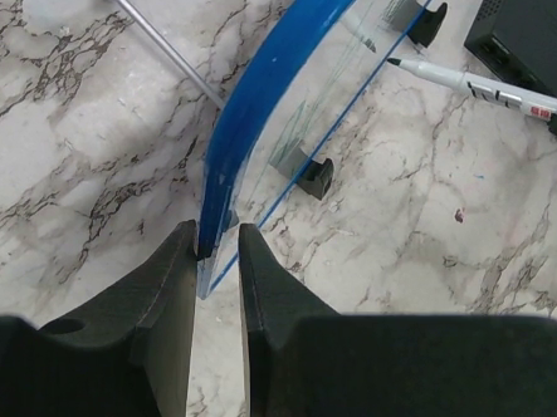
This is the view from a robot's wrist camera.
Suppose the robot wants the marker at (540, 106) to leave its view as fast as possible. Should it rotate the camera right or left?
left
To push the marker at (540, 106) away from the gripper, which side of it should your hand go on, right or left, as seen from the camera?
left
